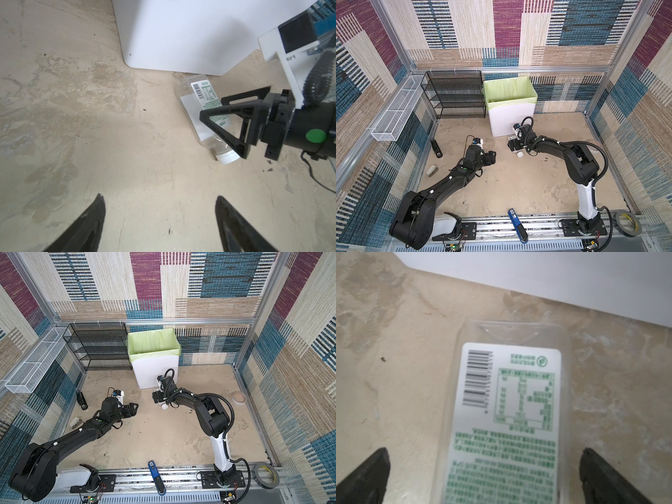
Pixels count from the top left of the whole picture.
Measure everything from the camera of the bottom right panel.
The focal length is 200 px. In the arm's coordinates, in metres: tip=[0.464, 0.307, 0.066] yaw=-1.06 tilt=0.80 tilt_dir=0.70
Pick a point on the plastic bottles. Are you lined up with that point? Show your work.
Plastic bottles: at (508, 422)
Where the gripper would land, going straight down: (484, 465)
Gap right in the image: about 0.012 m
Gap up in the image: about 0.018 m
Image right, in the arm's axes = (cos(yaw), sin(yaw)) = (cos(-1.06), sin(-1.06)) = (0.489, -0.872)
Image up, in the arm's axes = (-sin(yaw), cos(yaw)) = (0.872, 0.489)
Move = gap right * image right + gap up * image up = 0.012 * (0.489, -0.872) + 0.018 * (0.872, 0.489) = (0.022, -0.002) m
Target = tip + move = (0.464, 0.307) + (0.022, -0.002) = (0.486, 0.305) m
Length of the move = sqrt(0.022^2 + (-0.002)^2) = 0.022 m
Lined up (within 0.02 m)? 0.022 >= 0.02, so no
